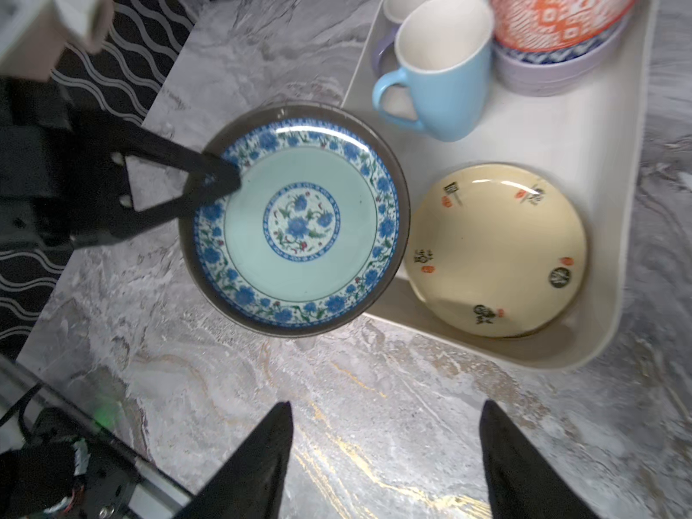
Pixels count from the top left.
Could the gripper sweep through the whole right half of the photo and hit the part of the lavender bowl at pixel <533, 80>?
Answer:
yes
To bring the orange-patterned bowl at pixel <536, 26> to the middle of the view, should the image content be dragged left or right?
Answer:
left
